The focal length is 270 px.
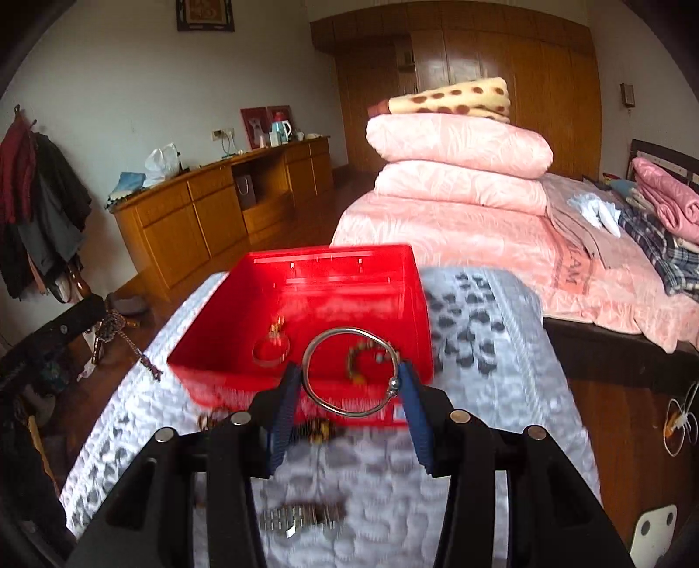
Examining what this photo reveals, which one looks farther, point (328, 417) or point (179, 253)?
point (179, 253)

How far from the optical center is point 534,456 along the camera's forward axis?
0.052 m

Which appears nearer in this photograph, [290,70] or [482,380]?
[482,380]

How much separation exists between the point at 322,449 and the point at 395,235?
655mm

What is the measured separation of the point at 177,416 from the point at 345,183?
3.405 meters

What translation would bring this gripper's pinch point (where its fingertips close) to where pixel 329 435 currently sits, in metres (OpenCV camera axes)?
(-0.018, 0.079, 0.076)

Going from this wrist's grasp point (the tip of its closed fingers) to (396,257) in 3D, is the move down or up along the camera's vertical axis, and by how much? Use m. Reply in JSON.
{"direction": "up", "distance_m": 0.092}

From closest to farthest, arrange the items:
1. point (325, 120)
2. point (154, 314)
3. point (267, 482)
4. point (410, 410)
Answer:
point (410, 410), point (267, 482), point (154, 314), point (325, 120)

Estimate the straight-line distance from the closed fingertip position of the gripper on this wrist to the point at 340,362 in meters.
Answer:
0.162

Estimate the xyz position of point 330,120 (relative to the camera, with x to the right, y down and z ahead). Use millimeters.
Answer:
(-279, -2550, 3249)

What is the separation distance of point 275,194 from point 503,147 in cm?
190.3

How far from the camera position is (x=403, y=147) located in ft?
2.619

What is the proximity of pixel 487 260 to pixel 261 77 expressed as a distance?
2.896 metres

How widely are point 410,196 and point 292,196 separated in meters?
1.666

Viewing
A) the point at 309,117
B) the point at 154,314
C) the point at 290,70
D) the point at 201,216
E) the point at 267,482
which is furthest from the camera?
the point at 309,117

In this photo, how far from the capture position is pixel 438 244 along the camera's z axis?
0.714 metres

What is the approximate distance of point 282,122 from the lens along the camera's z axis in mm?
1995

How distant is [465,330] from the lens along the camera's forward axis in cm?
30.4

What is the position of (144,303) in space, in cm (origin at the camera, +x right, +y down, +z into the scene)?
(-134.4, 3.4, 138.6)

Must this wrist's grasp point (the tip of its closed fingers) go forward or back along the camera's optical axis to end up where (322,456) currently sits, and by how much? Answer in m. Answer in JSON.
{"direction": "forward", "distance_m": 0.073}

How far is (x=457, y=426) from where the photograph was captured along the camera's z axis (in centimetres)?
7.0

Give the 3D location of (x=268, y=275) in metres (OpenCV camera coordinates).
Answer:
(-0.126, -0.035, 0.405)

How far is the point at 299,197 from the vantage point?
2.377m

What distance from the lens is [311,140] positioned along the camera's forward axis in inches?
92.17

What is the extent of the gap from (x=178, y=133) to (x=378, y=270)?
2173 mm

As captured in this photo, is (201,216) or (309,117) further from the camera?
(309,117)

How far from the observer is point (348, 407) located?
0.199 meters
